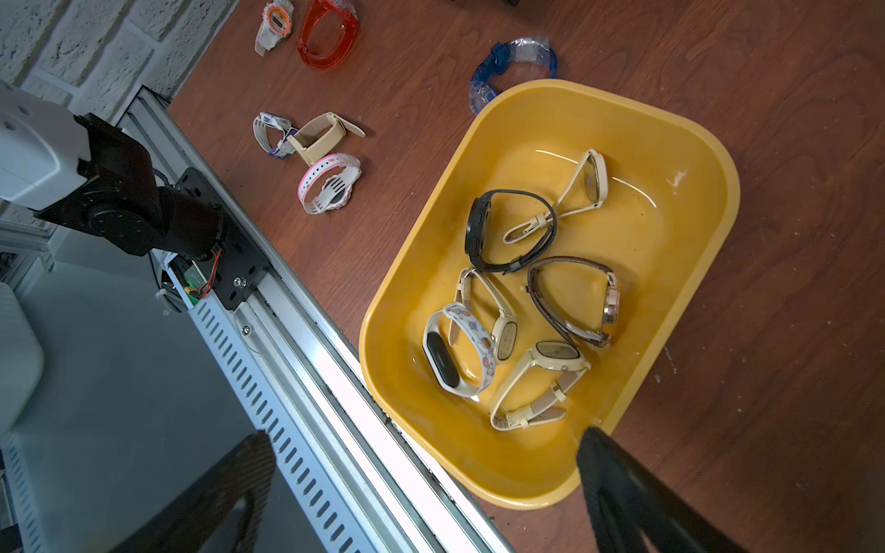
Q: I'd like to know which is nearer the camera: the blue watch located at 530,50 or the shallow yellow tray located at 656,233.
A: Closer: the shallow yellow tray
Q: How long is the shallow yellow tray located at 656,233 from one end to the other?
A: Approximately 24.2cm.
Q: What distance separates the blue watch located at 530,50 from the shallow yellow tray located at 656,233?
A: Estimated: 18.4cm.
